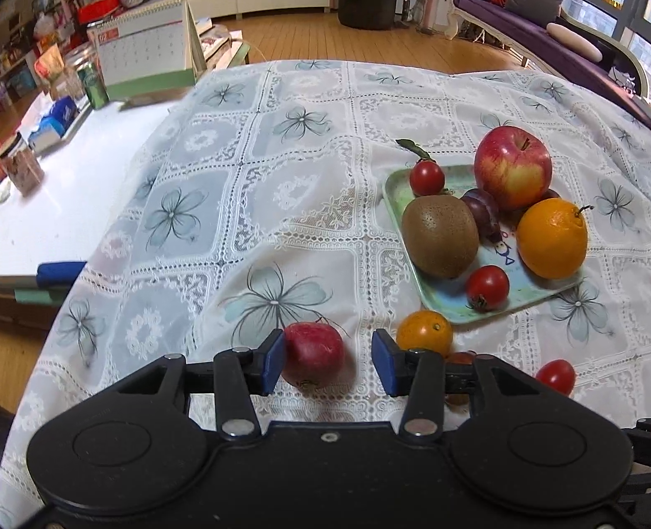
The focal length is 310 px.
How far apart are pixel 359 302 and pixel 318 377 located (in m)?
0.07

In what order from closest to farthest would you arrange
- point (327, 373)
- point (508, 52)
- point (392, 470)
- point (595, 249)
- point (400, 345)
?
point (392, 470), point (327, 373), point (400, 345), point (595, 249), point (508, 52)

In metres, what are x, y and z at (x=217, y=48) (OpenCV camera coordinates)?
(-0.295, -0.580, 0.649)

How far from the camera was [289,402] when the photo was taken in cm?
17.7

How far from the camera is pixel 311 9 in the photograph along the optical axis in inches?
74.81

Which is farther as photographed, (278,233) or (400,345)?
(278,233)

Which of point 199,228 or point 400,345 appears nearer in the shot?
point 400,345

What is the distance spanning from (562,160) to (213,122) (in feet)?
1.55

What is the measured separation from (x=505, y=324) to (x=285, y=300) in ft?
0.56

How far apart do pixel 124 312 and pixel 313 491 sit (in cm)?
27.4

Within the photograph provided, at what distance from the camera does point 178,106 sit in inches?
19.14

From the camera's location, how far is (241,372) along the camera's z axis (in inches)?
3.42

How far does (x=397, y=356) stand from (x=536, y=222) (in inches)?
7.31

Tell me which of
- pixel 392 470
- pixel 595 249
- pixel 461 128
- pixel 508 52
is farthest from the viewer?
pixel 508 52

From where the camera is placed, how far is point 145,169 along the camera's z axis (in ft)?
1.42

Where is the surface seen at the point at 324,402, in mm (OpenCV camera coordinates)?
(-1, 86, 179)

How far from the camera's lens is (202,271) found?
25.1cm

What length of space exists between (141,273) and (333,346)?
209 mm

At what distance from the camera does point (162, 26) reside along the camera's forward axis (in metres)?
0.43

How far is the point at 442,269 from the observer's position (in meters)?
0.21

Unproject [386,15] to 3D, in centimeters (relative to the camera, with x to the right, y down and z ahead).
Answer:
(40.1, -168.5, 156.4)

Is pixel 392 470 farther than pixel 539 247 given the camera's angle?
No

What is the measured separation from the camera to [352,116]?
350 millimetres
